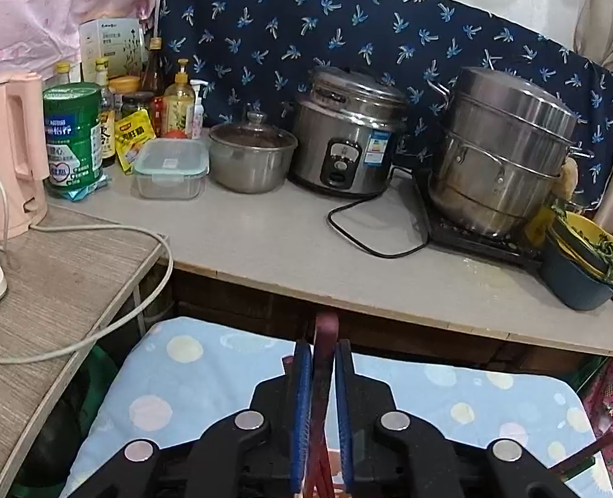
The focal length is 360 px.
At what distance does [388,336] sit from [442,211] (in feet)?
0.96

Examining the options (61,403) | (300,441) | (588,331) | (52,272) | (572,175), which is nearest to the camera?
(300,441)

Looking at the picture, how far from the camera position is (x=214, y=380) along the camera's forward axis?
0.40 meters

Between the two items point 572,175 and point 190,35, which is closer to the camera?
point 572,175

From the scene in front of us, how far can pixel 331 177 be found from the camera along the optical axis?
2.430 feet

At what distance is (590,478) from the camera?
0.30m

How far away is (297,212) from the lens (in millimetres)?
704

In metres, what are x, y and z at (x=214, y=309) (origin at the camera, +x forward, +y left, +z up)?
(0.677, 0.178, -0.116)

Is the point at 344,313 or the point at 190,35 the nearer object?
the point at 344,313

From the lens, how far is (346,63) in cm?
86.9

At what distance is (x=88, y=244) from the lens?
45.8 centimetres

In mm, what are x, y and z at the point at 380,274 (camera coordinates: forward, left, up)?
(584, -121, -41)

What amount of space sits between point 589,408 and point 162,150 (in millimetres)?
1220

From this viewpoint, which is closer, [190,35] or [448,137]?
[448,137]

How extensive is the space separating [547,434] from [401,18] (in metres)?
0.95

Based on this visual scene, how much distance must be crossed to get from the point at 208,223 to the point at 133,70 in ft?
1.95

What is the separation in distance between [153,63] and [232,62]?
0.24 metres

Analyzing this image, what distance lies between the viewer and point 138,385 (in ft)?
1.21

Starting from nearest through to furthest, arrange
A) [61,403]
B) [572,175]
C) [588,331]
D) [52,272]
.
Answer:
[52,272]
[61,403]
[588,331]
[572,175]

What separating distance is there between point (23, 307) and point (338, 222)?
0.56 metres

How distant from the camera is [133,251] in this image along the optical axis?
1.536 ft

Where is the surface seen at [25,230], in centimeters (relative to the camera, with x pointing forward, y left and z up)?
(44.5, 44.6, 3.1)

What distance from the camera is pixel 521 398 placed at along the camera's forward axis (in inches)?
17.06
